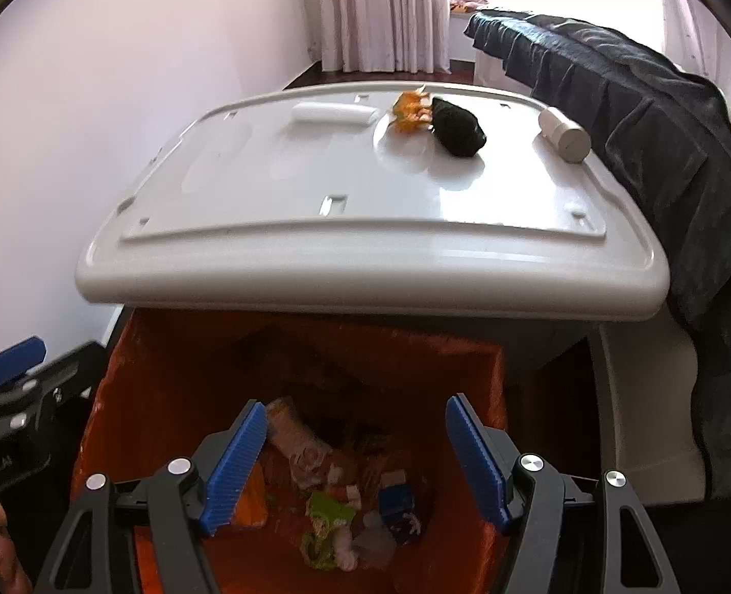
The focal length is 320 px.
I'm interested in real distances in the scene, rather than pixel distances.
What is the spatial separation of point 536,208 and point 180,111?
0.91m

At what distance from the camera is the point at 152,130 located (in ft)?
1.90

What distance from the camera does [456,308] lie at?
0.20m

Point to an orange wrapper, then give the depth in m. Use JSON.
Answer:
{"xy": [410, 109], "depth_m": 0.325}

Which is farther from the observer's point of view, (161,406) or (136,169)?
(136,169)

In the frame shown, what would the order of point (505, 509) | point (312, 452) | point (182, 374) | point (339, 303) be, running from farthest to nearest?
point (312, 452) > point (182, 374) > point (339, 303) > point (505, 509)

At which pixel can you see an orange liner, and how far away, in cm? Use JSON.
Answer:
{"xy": [160, 368], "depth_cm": 29.4}

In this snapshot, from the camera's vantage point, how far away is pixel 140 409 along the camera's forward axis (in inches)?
10.16

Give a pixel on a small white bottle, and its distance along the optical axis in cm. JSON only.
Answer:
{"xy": [563, 134], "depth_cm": 27.6}

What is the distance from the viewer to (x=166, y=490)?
0.06 metres

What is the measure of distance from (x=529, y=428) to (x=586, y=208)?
36.4 centimetres

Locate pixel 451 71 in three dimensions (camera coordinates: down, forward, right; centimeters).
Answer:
(-150.4, 163.1, 57.3)

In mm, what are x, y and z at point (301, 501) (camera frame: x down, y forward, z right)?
(302, 387, -94)

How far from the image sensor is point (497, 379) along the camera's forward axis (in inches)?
8.03

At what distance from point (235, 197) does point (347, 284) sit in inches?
6.52

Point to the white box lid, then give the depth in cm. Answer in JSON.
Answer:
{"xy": [302, 199], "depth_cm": 26.4}

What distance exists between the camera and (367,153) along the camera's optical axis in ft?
1.01

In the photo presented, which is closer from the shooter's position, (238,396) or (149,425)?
(149,425)

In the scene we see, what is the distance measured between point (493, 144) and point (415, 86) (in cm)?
22.0

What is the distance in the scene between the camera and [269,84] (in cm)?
114.0

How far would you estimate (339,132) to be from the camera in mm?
347
